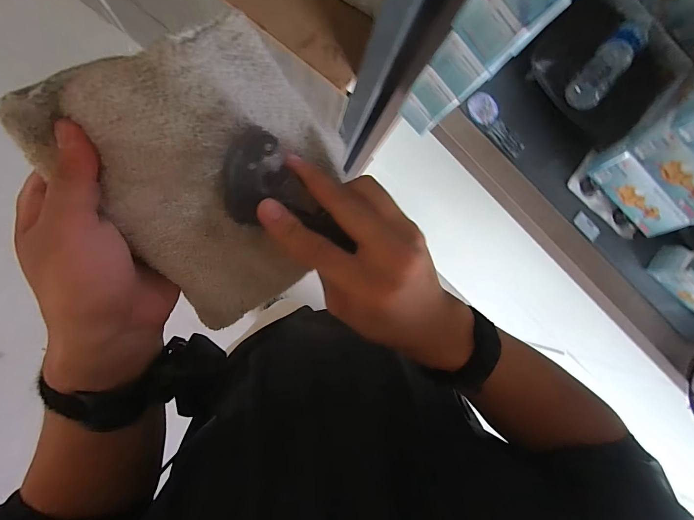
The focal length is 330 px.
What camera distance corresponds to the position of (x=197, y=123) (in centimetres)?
17.6

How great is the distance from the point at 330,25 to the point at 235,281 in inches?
24.87

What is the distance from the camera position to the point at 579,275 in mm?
773

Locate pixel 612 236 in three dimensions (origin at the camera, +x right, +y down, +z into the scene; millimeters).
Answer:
(588, -54, 746)

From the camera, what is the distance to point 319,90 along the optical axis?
783 mm

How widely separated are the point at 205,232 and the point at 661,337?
39.97 inches

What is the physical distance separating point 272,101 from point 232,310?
0.140 m

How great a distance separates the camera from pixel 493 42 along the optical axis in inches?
16.51

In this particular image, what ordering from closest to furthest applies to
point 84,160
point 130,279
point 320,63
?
point 84,160 < point 130,279 < point 320,63

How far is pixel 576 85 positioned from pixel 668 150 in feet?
0.651

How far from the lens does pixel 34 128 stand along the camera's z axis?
0.531 feet

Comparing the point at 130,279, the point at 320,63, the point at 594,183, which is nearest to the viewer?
the point at 130,279

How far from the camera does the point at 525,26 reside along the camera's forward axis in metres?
0.384

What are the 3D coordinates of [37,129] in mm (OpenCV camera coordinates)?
(-155, -65, 163)

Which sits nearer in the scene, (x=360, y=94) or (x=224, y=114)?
(x=224, y=114)

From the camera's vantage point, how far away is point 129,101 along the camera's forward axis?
0.163 meters

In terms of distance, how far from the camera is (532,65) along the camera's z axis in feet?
2.216

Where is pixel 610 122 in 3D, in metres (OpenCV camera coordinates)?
(0.581, -0.306, 0.737)

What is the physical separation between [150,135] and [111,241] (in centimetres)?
6.1

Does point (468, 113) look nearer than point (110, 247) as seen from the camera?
No

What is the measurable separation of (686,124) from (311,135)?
67.0 centimetres

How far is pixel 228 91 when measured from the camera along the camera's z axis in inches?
7.16

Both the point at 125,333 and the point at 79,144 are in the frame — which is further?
the point at 125,333
